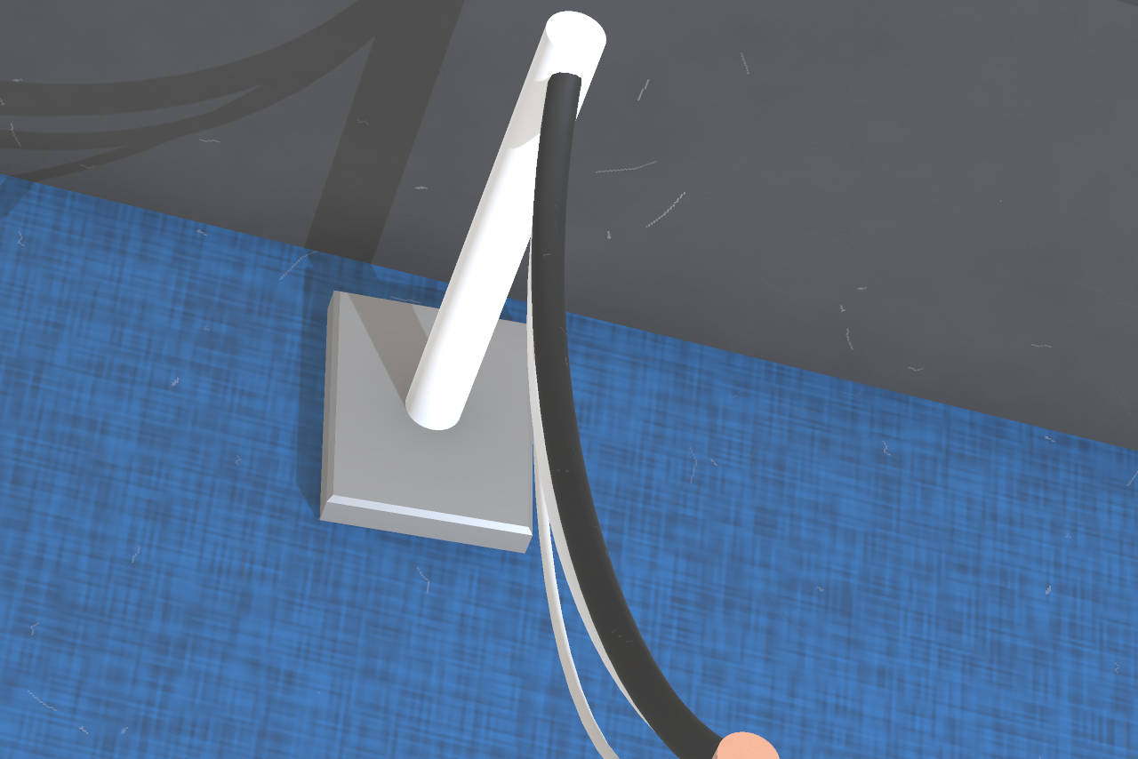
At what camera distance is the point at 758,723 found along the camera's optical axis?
1.71 meters

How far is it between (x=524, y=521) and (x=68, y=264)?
20.1 cm

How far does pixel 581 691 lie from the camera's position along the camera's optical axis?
55.87 inches

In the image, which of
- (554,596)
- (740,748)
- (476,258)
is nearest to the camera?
(740,748)

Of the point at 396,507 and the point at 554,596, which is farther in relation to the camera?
the point at 396,507

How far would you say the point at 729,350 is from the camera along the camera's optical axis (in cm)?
182.5

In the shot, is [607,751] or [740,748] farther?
[607,751]

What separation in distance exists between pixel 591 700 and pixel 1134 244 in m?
0.27

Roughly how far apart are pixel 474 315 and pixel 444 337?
1.9 cm

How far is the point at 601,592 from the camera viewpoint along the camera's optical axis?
1.40 m

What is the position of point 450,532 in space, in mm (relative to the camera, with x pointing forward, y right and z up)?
(1721, -44, -56)

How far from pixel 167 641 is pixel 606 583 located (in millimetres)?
304

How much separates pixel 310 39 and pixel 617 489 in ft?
0.68

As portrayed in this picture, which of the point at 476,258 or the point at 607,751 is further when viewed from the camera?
the point at 476,258

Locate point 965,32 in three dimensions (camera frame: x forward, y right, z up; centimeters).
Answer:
(168.9, 14.3, 12.5)

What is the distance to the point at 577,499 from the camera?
1461mm

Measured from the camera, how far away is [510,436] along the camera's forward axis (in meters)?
1.75

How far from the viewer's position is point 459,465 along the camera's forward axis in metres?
1.73

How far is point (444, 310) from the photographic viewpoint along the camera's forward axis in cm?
169.9

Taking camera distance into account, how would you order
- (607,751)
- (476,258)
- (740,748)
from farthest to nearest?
(476,258) → (607,751) → (740,748)

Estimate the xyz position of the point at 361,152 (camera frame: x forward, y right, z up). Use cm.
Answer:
(176.0, -7.8, 8.5)

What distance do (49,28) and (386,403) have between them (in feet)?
0.61

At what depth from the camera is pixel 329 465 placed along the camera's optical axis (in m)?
1.72
